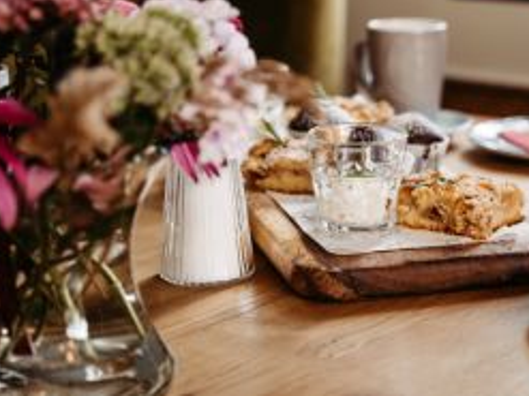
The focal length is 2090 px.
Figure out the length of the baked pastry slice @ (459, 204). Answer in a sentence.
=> A ruler laid along the baked pastry slice @ (459, 204) would read about 0.3 ft.
